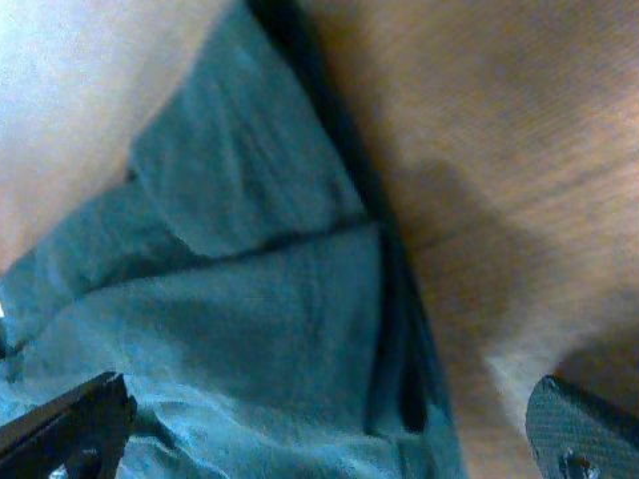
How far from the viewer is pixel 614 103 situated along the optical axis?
3.01 inches

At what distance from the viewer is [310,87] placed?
0.395 feet

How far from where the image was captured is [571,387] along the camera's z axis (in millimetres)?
83

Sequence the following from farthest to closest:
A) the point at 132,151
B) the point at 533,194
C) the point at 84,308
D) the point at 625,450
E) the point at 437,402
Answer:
the point at 84,308, the point at 132,151, the point at 437,402, the point at 533,194, the point at 625,450

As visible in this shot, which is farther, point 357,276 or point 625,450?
point 357,276

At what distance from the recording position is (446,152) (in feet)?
0.328

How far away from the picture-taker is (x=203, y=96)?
5.59 inches

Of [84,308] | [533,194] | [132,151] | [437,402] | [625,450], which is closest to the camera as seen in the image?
[625,450]

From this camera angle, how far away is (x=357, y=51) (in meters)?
0.111

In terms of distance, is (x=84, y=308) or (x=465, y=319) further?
(x=84, y=308)

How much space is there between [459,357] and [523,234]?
0.116 ft

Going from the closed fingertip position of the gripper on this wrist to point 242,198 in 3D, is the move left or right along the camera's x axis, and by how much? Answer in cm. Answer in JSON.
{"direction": "left", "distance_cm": 2.6}

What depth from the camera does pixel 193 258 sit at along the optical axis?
161 mm

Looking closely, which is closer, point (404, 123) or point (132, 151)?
point (404, 123)

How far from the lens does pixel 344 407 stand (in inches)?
4.31

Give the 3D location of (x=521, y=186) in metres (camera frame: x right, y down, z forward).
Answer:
(0.043, -0.011, 0.090)

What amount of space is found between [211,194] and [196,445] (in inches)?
4.33

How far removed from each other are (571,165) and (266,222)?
0.081m

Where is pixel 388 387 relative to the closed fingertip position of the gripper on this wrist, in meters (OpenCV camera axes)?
(0.015, 0.003, 0.014)

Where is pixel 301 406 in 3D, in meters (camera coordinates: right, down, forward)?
(-0.005, 0.044, 0.114)

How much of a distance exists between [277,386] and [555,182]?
0.086 metres

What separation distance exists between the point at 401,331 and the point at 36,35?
278 mm

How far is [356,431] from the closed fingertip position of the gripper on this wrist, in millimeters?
20

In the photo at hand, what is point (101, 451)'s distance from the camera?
84 millimetres

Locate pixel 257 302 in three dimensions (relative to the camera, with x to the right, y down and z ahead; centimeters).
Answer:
(-1.8, 1.9, 12.8)

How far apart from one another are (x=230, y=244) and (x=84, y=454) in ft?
0.239

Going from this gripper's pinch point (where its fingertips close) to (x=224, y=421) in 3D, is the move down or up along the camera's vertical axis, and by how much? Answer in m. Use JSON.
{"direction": "down", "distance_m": 0.036}
